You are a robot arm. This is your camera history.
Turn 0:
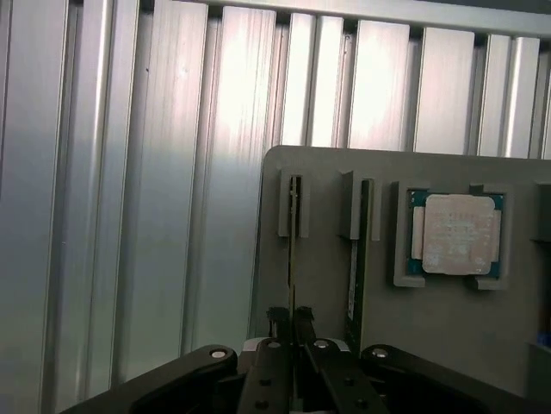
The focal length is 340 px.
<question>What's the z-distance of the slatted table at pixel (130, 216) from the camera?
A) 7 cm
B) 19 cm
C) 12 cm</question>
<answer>B)</answer>
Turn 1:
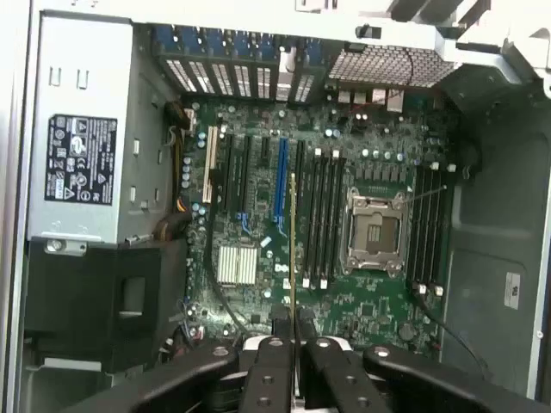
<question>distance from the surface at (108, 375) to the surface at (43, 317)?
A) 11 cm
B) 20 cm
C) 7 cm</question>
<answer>C)</answer>
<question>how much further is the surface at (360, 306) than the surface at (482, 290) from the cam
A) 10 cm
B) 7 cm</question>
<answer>B)</answer>
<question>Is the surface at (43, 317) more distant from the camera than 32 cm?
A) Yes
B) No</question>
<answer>B)</answer>
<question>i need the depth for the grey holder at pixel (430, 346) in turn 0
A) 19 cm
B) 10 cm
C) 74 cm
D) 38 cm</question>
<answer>A)</answer>
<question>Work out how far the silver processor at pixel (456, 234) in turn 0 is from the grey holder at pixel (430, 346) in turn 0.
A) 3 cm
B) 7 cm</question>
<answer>B)</answer>
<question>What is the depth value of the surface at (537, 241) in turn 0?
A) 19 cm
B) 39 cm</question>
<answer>A)</answer>
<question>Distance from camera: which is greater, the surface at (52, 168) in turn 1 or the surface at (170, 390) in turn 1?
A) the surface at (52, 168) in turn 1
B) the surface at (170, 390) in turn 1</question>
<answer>A)</answer>
